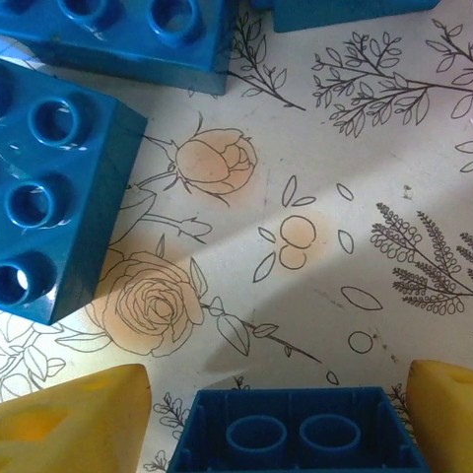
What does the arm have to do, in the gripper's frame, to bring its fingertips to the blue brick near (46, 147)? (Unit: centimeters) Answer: 4.4 to the left, 5.6 up, 0.4 forward
